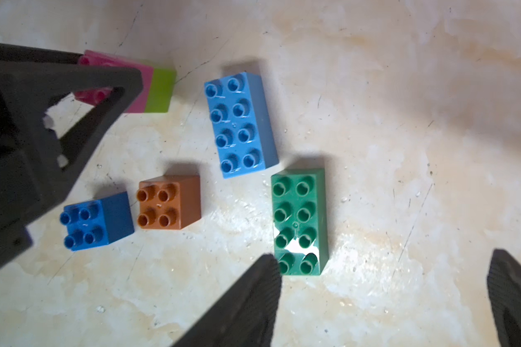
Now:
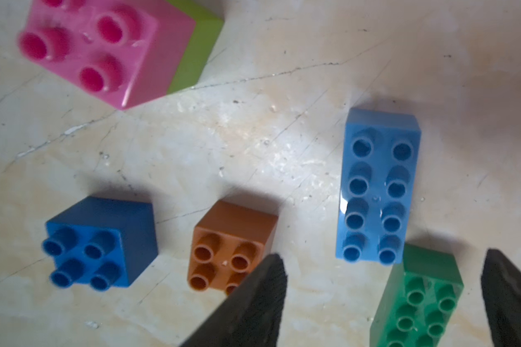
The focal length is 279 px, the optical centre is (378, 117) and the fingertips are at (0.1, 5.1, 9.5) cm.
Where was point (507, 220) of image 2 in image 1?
[349, 126]
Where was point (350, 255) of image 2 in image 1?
[226, 168]
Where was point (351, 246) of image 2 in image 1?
[225, 161]
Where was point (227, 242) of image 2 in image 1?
[158, 188]
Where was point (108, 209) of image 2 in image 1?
[100, 197]
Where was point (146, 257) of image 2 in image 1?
[125, 232]
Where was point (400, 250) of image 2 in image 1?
[261, 158]
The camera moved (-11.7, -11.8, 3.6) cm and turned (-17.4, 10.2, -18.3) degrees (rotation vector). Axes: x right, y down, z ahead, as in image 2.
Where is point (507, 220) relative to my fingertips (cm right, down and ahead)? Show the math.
Match in image 1: (349, 126)
Lens distortion: small
Without the rotation = (349, 126) rotated by (17.4, -10.2, 18.3) degrees = (308, 20)
Shift in y = 20 − 220 = -200 px
Pixels from centre = 20 − 117 = -97 px
Depth = (focal length × move down − pixels from centre × move ahead) / shift = (279 × (-11.8) − (-97) × 3.6) / (-200) = (-3292.2 − (-349.2)) / (-200) = -2943 / (-200) = 14.7 cm
Right of the camera ≈ 6.8 cm
Down from the camera ≈ 5.0 cm
Offset = (right, down, depth) − fingertips = (6.8, 5.0, 14.7) − (0.1, 5.1, 9.5) = (6.7, -0.1, 5.2) cm
Between the fingers? no
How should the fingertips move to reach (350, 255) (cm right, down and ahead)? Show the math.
Match in image 1: (226, 168)
Lens distortion: small
Without the rotation = (226, 168) rotated by (17.4, -10.2, 18.3) degrees = (155, 18)
Shift in y = 18 − 255 = -237 px
Pixels from centre = 18 − 117 = -99 px
Depth = (focal length × move down − pixels from centre × move ahead) / shift = (279 × (-11.8) − (-99) × 3.6) / (-237) = (-3292.2 − (-356.4)) / (-237) = -2935.8 / (-237) = 12.4 cm
Right of the camera ≈ -1.2 cm
Down from the camera ≈ 5.7 cm
Offset = (right, down, depth) − fingertips = (-1.2, 5.7, 12.4) − (0.1, 5.1, 9.5) = (-1.3, 0.6, 2.9) cm
Between the fingers? no
